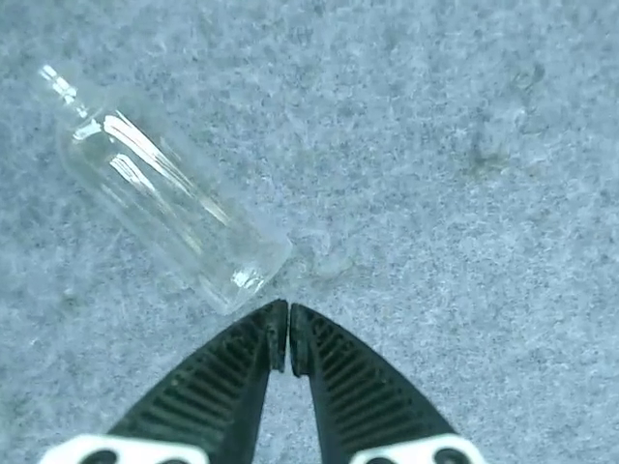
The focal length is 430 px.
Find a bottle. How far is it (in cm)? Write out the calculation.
Position in the image: (162, 184)
Opposite edges: (37, 71), (266, 281)
Apparent size = √((266 - 37)² + (281 - 71)²) = 311 px
Actual size ≈ 13.0 cm
Distance from the camera = focal length · actual size / apparent size = 430 · 13.0 / 311 = 18.0 cm
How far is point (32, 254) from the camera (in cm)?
19.9
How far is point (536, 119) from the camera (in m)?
0.183
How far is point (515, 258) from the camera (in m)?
0.200
